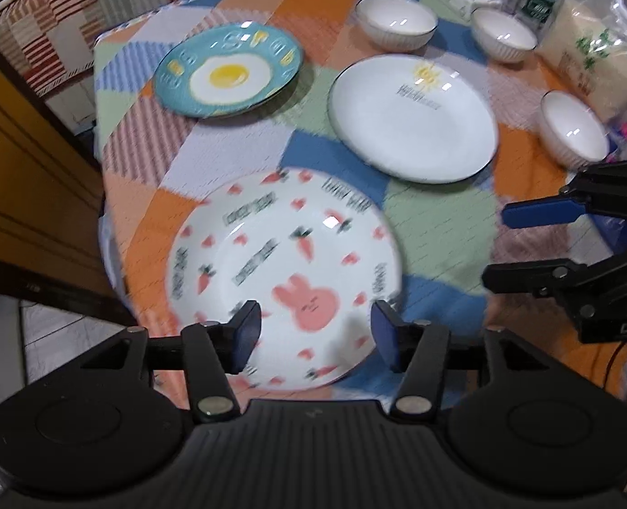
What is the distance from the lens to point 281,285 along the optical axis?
0.302 meters

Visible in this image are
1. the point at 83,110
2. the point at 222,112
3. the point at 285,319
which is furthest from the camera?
the point at 83,110

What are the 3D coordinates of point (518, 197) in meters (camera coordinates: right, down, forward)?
(0.242, -0.063, 0.341)

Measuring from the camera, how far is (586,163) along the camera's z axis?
303 millimetres

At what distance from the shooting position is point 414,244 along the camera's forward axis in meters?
0.323

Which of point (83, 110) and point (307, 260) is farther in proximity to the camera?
point (83, 110)

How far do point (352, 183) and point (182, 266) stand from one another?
0.189 metres

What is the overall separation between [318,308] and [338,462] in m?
0.248

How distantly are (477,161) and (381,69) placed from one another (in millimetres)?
167

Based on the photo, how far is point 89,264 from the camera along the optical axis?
528mm

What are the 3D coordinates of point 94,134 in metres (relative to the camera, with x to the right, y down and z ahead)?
(-1.035, -0.546, 1.267)

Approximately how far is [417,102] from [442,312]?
256 mm

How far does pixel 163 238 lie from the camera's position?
0.324 meters

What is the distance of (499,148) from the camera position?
0.367 meters

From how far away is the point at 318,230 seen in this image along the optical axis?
320 mm

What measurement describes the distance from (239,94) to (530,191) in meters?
0.381

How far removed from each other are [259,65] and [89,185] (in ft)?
1.525

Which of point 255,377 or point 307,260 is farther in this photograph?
point 307,260

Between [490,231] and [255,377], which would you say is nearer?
[255,377]

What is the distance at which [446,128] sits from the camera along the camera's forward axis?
36.5cm

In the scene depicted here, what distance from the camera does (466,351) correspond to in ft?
0.307

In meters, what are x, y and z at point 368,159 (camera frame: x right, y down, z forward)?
(0.055, -0.094, 0.325)

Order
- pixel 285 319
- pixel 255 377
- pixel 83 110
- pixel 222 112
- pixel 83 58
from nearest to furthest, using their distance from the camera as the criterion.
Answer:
1. pixel 255 377
2. pixel 285 319
3. pixel 222 112
4. pixel 83 58
5. pixel 83 110
